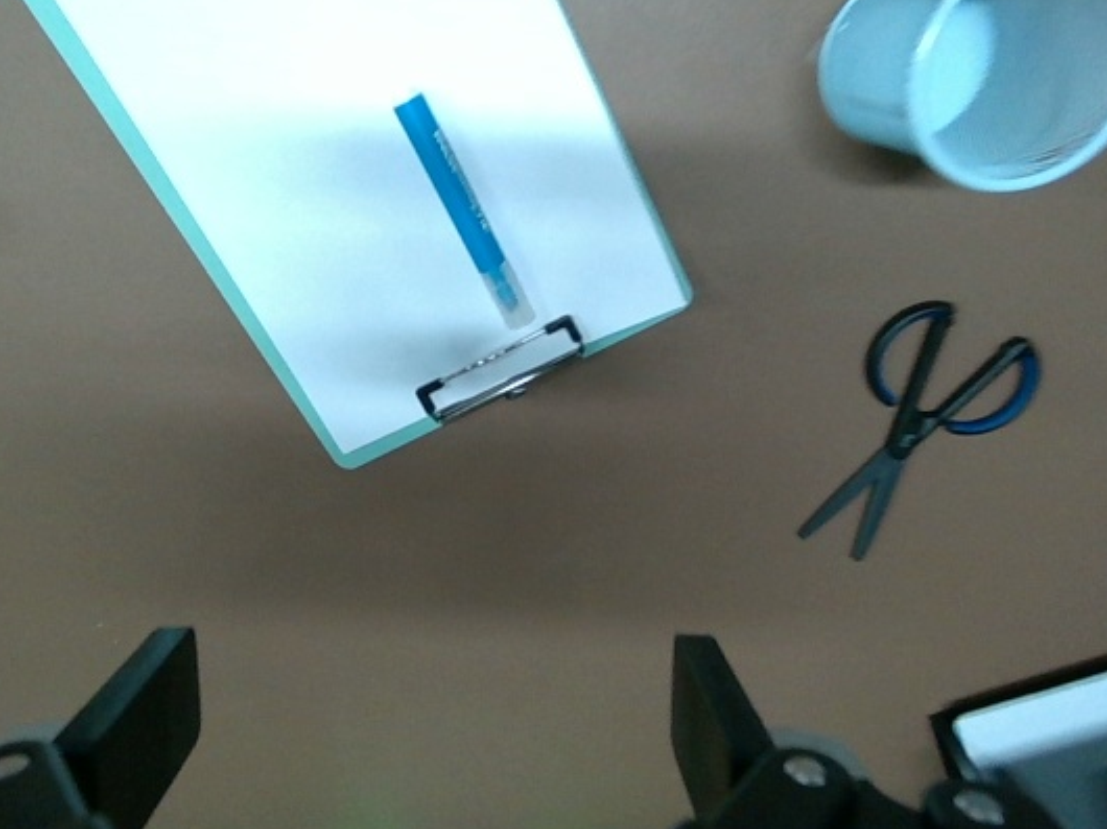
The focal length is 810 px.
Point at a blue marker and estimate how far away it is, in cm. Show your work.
Position in the image: (429, 138)
Edges: (407, 100), (525, 324)
Size in the image = sqrt((525 - 407)^2 + (324 - 100)^2) = 253 px
Real size ≈ 12.9 cm
Depth = focal length * real size / size in the image = 810 * 12.9 / 253 = 41.3 cm
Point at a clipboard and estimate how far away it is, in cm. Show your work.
Position in the image: (247, 11)
Edges: (165, 206), (559, 4)
Size in the image = sqrt((559 - 165)^2 + (206 - 4)^2) = 443 px
Real size ≈ 22.1 cm
Depth = focal length * real size / size in the image = 810 * 22.1 / 443 = 40.4 cm
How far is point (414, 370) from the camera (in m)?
0.445
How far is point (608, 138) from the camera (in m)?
0.401
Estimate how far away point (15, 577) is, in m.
0.498
